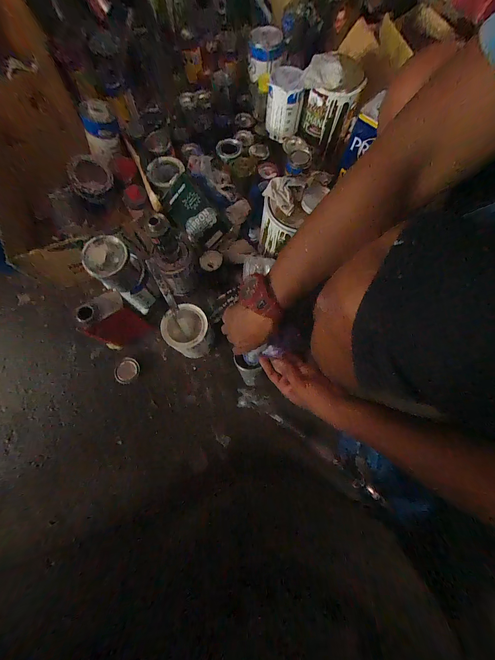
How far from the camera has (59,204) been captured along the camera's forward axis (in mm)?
657

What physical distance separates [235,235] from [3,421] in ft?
2.487

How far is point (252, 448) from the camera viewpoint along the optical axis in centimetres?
62.4

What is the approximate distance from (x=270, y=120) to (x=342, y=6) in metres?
0.376

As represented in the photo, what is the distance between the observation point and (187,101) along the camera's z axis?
82.6 cm

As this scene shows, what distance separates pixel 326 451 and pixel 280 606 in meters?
0.269

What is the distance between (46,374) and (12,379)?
7.0cm

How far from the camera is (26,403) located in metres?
0.626

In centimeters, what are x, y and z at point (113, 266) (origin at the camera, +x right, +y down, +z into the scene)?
(-28.1, -13.2, 51.4)

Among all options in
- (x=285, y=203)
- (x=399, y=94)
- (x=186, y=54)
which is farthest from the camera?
(x=186, y=54)

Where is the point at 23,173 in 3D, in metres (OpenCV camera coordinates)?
(-0.643, -0.450, 0.703)

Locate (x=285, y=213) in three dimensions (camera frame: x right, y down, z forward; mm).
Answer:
(85, -263, 552)

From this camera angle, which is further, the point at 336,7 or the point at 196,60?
the point at 196,60

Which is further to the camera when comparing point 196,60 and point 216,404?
point 196,60

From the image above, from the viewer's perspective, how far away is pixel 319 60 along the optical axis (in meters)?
0.674

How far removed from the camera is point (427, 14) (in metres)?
0.752

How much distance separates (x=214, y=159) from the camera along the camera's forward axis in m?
0.714

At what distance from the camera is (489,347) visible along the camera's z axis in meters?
0.246

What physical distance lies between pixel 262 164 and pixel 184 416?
2.550ft

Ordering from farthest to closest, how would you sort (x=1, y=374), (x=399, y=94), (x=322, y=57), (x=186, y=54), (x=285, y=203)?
(x=186, y=54) > (x=322, y=57) > (x=1, y=374) > (x=285, y=203) > (x=399, y=94)

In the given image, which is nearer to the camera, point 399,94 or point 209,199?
point 399,94

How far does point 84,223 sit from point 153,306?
0.282 m

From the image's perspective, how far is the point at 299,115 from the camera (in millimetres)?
734
